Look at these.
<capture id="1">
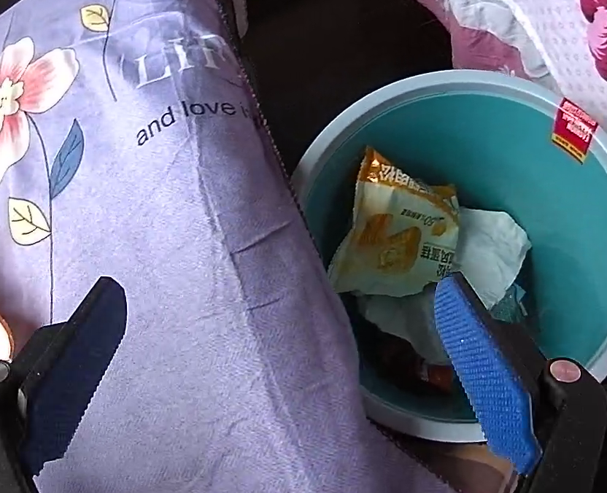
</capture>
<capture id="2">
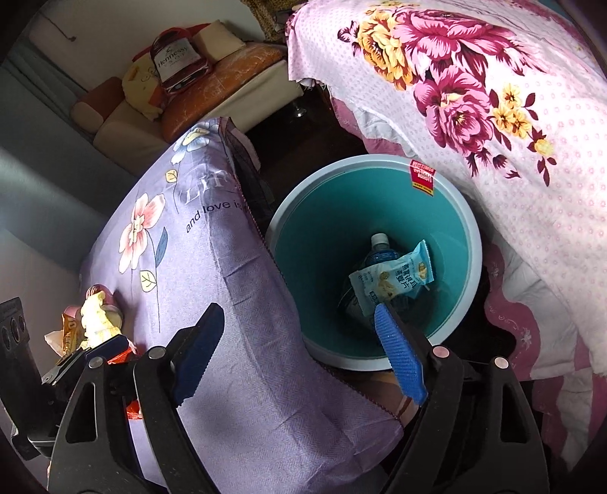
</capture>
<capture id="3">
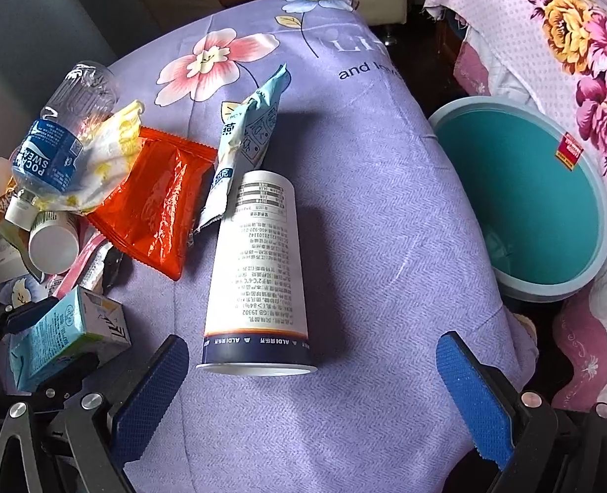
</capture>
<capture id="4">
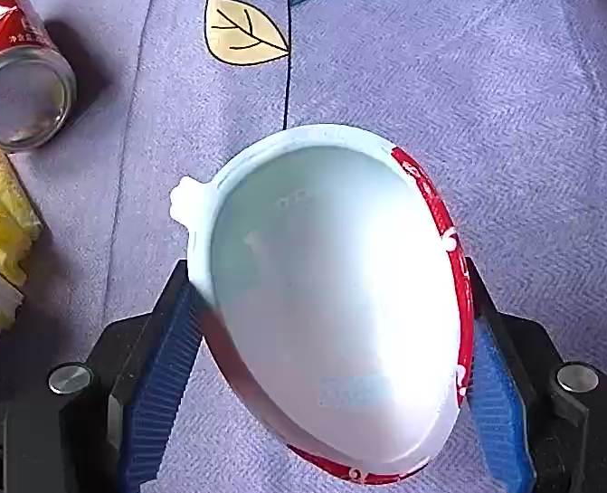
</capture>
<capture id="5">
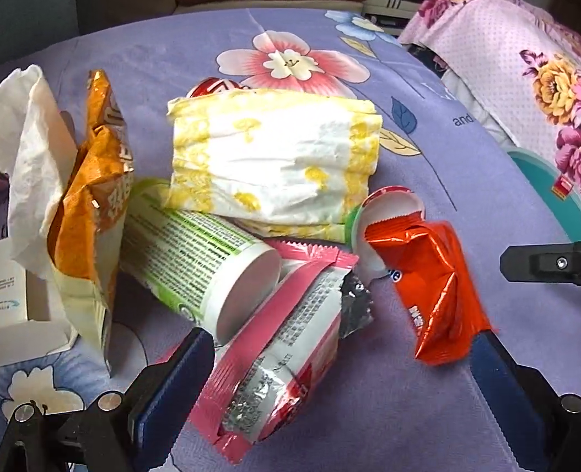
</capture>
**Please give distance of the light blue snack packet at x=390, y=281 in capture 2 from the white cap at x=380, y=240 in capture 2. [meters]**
That's roughly 0.087 metres.

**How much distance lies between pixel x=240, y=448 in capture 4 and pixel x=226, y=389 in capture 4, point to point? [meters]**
Approximately 0.021 metres.

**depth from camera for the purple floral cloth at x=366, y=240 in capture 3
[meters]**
0.186 metres from the camera.

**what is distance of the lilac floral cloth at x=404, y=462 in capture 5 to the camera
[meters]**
It's 0.147 metres away.

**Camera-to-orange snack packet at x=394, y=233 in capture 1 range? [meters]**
The camera is 0.348 metres from the orange snack packet at x=394, y=233 in capture 1.

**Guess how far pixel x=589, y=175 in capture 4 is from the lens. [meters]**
Its depth is about 0.159 metres.

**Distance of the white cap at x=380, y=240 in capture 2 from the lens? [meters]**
0.377 metres or so.

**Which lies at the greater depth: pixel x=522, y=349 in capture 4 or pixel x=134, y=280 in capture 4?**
It's pixel x=134, y=280 in capture 4.

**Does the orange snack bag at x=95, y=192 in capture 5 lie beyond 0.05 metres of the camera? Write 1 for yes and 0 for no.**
1

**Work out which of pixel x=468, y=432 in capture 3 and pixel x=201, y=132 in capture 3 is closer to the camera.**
Pixel x=468, y=432 in capture 3, by the look of it.

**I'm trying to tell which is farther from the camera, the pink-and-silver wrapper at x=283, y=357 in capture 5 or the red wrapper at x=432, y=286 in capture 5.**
The farther one is the red wrapper.

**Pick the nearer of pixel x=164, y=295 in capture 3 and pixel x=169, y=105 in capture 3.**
That's pixel x=164, y=295 in capture 3.

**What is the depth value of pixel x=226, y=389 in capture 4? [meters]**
I'd say 0.183 metres.

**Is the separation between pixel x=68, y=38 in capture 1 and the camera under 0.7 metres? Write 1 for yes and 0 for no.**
1

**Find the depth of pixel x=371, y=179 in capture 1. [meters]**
Maybe 0.320 metres.

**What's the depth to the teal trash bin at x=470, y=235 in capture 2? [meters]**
It's roughly 0.176 metres from the lens.

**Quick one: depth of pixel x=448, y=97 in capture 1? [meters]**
It's roughly 0.289 metres from the lens.

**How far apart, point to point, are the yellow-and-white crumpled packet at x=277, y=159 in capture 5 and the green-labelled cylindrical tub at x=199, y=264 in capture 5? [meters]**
About 0.081 metres apart.

